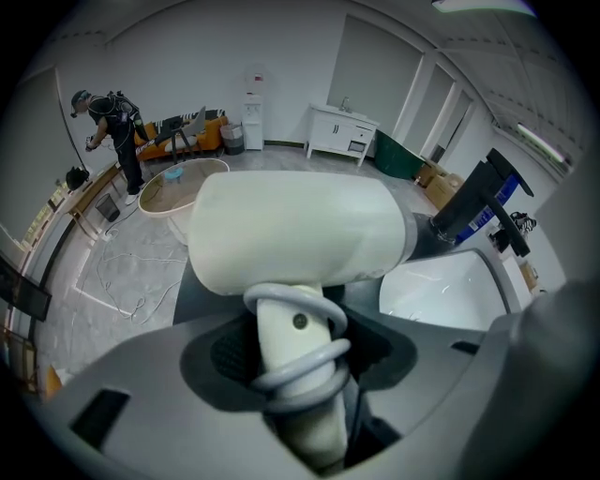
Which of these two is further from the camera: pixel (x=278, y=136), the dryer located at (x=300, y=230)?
Pixel (x=278, y=136), I'd say.
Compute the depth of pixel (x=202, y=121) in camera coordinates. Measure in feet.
The camera is 3.4 feet from pixel (x=202, y=121).
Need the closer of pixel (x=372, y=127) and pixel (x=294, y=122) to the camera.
The closer one is pixel (x=372, y=127).
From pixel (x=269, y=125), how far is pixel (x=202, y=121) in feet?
Just about 3.8 feet.
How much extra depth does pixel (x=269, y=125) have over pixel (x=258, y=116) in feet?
Roughly 1.0 feet farther from the camera.
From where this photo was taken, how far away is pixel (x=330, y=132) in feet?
About 5.6 feet.
